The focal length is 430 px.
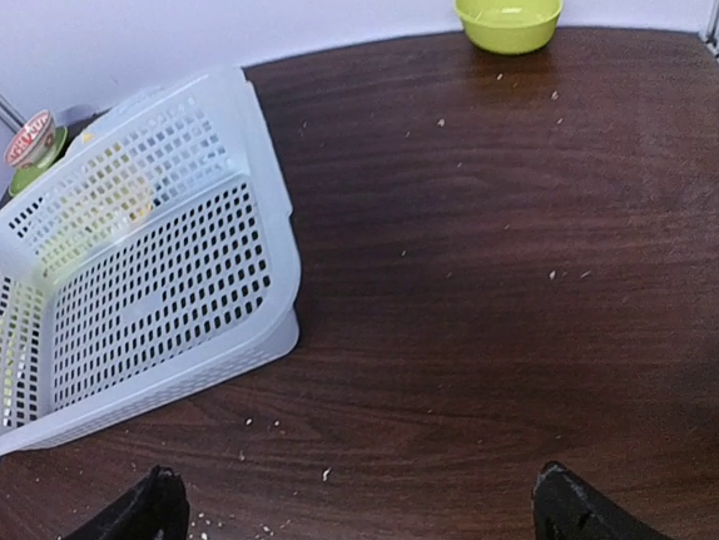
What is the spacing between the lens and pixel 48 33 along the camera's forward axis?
0.47 m

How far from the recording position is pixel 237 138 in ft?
1.21

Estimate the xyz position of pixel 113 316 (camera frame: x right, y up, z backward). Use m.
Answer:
(-0.232, -0.044, -0.353)

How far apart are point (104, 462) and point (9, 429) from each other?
104mm

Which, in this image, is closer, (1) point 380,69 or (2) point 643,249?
(2) point 643,249

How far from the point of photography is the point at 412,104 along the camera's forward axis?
0.38 meters

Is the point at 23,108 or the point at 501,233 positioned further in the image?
the point at 23,108

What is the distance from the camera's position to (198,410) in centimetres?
28.8

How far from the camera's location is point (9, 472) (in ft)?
0.99

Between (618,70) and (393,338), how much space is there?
34.6 centimetres

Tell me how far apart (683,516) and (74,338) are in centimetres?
51.7

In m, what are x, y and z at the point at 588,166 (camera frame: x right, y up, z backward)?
(0.182, 0.082, -0.298)

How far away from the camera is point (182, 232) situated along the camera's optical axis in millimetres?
377

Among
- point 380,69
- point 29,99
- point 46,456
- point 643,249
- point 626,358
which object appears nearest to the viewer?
point 626,358

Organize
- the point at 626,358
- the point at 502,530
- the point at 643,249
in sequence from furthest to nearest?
1. the point at 643,249
2. the point at 626,358
3. the point at 502,530

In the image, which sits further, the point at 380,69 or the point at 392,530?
the point at 380,69

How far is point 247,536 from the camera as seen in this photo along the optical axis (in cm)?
23.4

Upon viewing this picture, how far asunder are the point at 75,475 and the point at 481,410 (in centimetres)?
33.9

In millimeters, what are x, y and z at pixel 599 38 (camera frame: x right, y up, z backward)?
(266, 254, -369)

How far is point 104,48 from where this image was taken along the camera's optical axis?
1.674ft

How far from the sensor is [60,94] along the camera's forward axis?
59.2 centimetres

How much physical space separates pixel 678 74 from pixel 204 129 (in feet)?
1.56

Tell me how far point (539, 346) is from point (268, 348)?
17.3 centimetres
